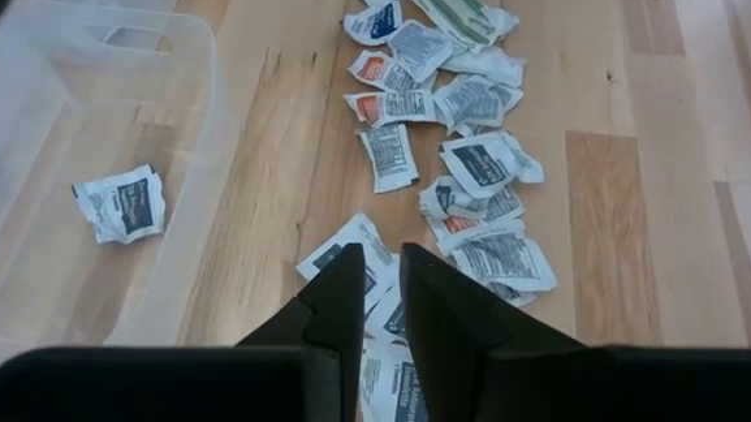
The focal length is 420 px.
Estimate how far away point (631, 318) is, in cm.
23.4
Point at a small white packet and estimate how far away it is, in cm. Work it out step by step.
Pixel: (121, 201)
Edge pixels: (86, 218), (162, 197)
Span in the image = √((162 - 86)² + (218 - 197)²) = 79 px
Actual span ≈ 4.8 cm
Depth = focal length × actual span / span in the image = 420 × 4.8 / 79 = 25.5 cm
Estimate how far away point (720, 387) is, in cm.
3.6
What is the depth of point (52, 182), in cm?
28.8
